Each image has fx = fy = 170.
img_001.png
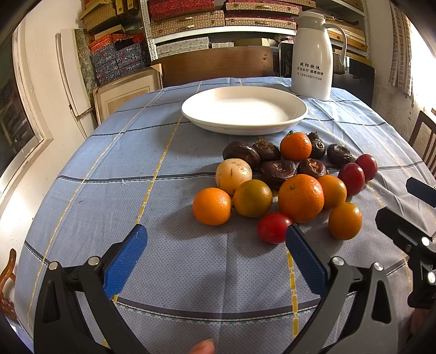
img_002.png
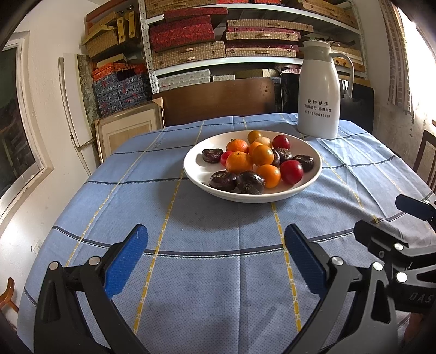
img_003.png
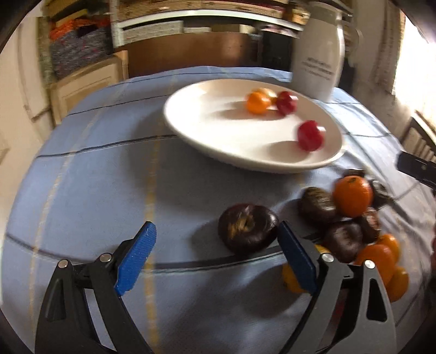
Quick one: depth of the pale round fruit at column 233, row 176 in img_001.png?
16.9 cm
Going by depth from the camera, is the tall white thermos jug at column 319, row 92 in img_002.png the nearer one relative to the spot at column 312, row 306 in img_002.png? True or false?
false
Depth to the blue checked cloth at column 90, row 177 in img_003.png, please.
16.5 cm
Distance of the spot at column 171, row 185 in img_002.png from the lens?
30.8 cm
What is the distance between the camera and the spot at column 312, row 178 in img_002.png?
21.9 cm
